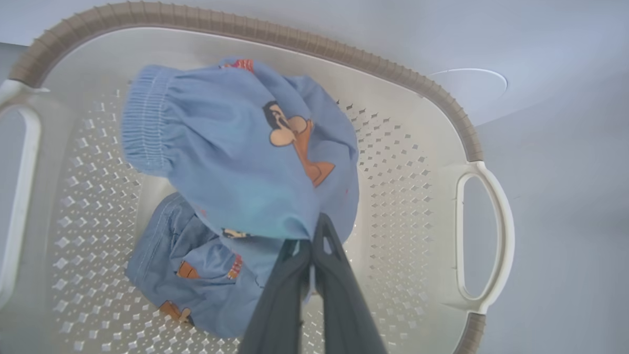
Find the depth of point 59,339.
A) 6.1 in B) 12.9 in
A
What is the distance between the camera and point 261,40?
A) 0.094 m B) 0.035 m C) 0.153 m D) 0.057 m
C
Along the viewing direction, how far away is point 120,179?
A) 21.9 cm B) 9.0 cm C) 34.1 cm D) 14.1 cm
A
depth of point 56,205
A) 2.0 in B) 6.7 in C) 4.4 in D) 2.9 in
B
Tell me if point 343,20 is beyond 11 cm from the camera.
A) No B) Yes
B
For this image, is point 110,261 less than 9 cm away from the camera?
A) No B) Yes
A
